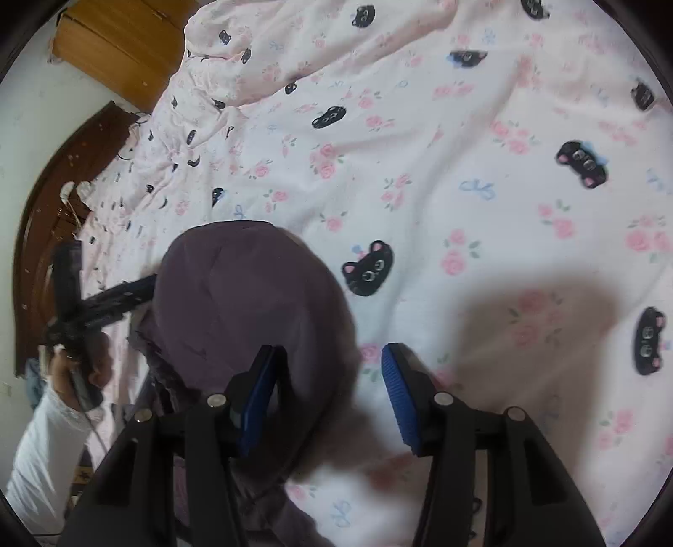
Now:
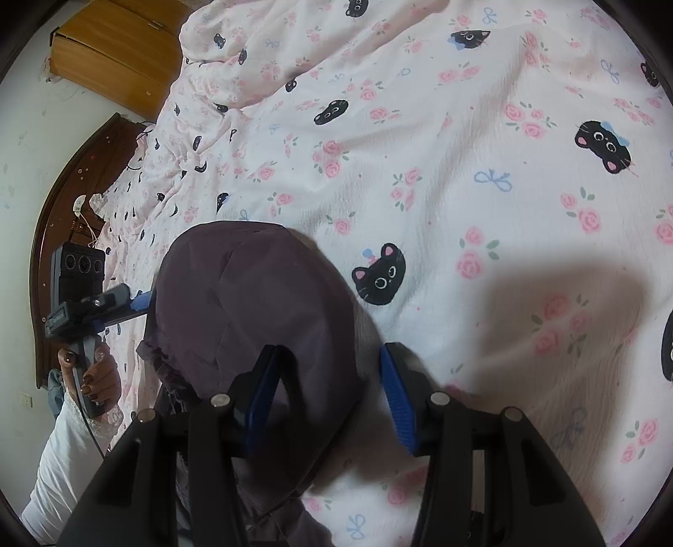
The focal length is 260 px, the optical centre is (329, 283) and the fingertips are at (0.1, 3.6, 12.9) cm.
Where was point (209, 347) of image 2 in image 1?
[198, 337]
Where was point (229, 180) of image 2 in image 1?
[224, 176]
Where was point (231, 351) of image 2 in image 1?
[217, 339]
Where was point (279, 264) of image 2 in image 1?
[271, 259]
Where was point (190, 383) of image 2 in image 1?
[179, 374]
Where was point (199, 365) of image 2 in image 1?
[187, 355]
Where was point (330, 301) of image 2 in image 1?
[319, 297]
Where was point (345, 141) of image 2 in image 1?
[341, 145]
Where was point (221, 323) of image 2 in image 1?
[211, 314]
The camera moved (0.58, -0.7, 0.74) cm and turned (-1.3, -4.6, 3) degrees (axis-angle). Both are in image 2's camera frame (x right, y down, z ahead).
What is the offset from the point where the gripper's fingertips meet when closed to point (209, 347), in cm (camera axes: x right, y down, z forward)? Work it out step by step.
Match in image 1: (198, 337)
Lens distortion: noticeable, but triangulation still works here
Corrected for the turn = (198, 337) rotated by (1.3, 4.6, -3) degrees = (226, 335)
Disparity in x = 226 - 209 = 17 px
Pixels from centre = 226 - 329 = -103 px
Depth = (focal length * move right - pixels from centre * move ahead) / disparity = (260 * 0.58 - (-103) * 0.74) / 17 = (150.8 - (-76.22)) / 17 = 227.02 / 17 = 13.4 cm
Right of the camera ≈ -6.9 cm
Down from the camera ≈ 3.7 cm
Offset = (right, down, depth) - fingertips = (-6.9, 3.7, 13.4) - (0.1, 3.6, 12.9) = (-7.0, 0.1, 0.5) cm
Between the fingers? no
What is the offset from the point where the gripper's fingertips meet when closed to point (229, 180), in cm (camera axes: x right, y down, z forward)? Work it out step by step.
Match in image 1: (224, 176)
Lens distortion: too large to triangulate
Depth by eye ≈ 23.9 cm
Right of the camera ≈ -10.3 cm
Down from the camera ≈ -10.6 cm
Offset = (right, down, depth) - fingertips = (-10.3, -10.6, 23.9) - (0.1, 3.6, 12.9) = (-10.4, -14.2, 11.0) cm
Between the fingers? no
